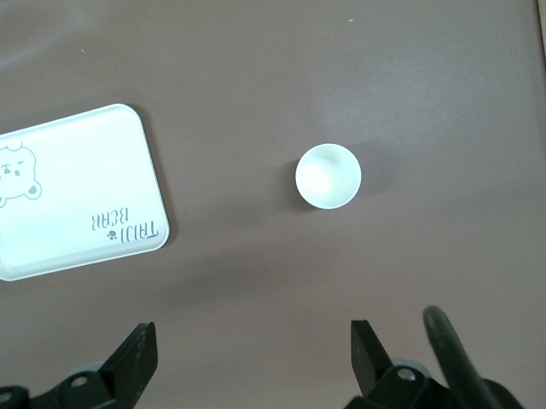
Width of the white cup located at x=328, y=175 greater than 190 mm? No.
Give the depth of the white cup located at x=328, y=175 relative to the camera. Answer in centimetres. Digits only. 45.6
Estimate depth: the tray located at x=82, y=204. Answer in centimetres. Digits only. 50.6
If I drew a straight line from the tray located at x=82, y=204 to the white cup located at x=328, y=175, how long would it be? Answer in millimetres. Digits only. 377
